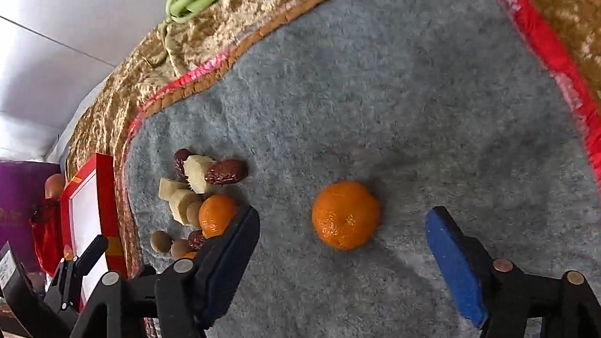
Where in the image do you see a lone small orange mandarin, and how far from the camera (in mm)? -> (346, 215), 135 mm
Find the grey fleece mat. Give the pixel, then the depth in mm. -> (402, 79), 148 mm
